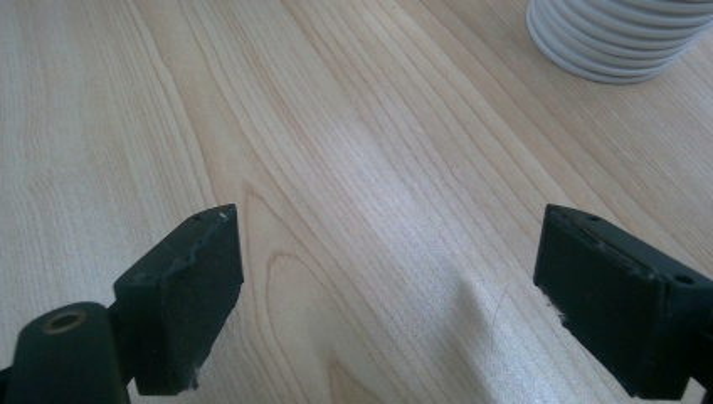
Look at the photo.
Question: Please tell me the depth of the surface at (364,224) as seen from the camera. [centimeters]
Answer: About 13.9 cm.

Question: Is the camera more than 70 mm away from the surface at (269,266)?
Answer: yes

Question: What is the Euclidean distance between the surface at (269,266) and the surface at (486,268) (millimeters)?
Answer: Around 79 mm, point to point.

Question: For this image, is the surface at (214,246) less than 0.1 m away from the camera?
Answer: yes

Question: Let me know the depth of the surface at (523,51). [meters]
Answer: Close to 0.176 m.

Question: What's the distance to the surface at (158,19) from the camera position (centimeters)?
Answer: 18.5 cm or so.

